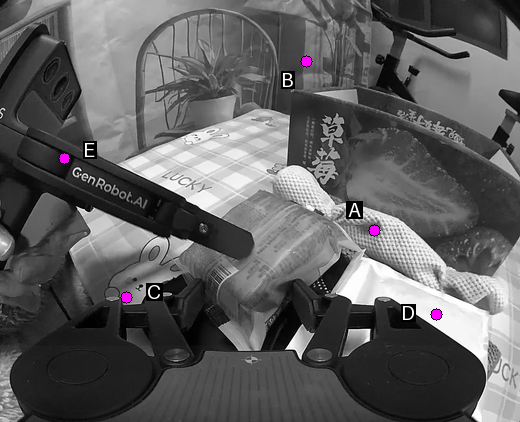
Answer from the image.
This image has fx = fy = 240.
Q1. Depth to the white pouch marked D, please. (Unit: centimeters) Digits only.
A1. 13.1

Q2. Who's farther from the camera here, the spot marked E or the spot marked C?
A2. spot marked C

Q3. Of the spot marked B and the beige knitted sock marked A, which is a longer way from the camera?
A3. spot marked B

